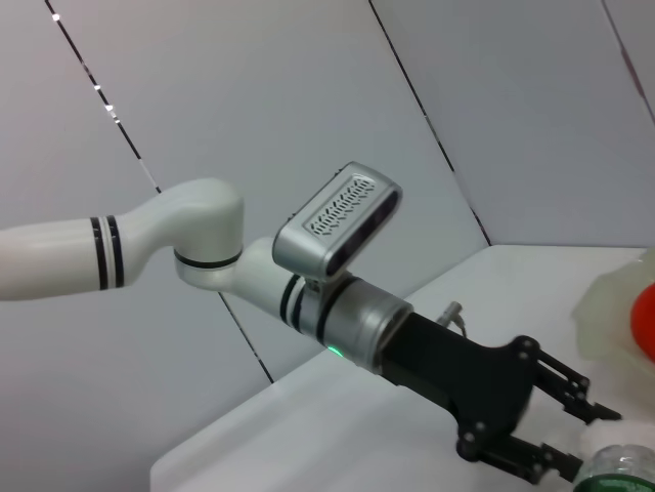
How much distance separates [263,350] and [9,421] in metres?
0.342

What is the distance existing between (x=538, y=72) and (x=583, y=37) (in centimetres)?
8.5

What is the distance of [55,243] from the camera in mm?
461

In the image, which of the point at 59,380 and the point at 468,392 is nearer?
the point at 468,392

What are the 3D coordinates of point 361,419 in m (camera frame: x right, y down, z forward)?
(0.028, 0.179, 0.645)

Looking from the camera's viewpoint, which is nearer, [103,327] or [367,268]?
[103,327]

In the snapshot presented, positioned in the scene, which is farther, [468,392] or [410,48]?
[410,48]

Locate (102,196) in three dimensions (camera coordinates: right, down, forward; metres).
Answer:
(-0.313, -0.069, 0.844)

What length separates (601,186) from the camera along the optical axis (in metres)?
0.697

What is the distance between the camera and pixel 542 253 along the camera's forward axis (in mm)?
830

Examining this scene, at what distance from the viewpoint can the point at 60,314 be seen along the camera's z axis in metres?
0.832

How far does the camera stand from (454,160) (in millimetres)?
954

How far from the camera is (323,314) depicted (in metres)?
0.456

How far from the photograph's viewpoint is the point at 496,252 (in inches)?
36.72

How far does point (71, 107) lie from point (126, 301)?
0.270m

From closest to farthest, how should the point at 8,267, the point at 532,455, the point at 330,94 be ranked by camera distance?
the point at 532,455, the point at 8,267, the point at 330,94

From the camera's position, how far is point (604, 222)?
2.377 ft

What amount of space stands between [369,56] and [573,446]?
661 millimetres

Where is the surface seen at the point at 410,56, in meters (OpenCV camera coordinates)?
(0.112, -0.278, 0.910)

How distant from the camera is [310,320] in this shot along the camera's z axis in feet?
1.523

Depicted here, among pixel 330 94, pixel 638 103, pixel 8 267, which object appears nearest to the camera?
pixel 8 267

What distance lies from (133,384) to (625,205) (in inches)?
26.09

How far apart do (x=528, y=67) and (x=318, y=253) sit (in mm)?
435
